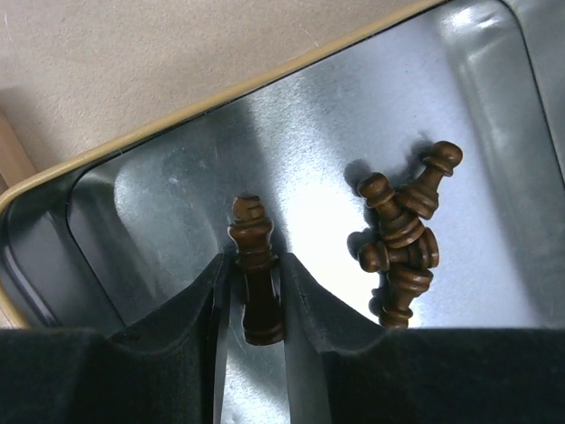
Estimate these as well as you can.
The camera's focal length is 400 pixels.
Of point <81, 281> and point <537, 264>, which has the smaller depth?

Point <81, 281>

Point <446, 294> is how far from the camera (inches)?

6.6 inches

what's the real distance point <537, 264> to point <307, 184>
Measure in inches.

4.1 inches

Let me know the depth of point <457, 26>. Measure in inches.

5.7 inches

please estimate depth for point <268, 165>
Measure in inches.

5.8 inches

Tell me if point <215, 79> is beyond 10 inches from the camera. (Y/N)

N

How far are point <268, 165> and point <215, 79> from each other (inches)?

1.4 inches

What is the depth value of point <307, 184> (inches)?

5.9 inches

